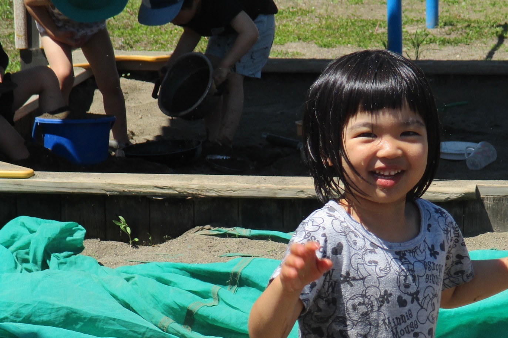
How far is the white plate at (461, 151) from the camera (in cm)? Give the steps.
Edges: (440, 146), (477, 146)
Physical span ≈ 29.7 cm
Span in the image = 477 - 440 = 37 px
Focal length ≈ 1500 px
Distance from the camera = focal length × physical span / span in the image = 1500 × 29.7 / 37 = 1204.1 cm
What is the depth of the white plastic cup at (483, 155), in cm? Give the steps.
Edges: (466, 155), (497, 155)
Physical span ≈ 24.3 cm
Span in the image = 497 - 466 = 31 px
Distance from the camera = focal length × physical span / span in the image = 1500 × 24.3 / 31 = 1175.8 cm
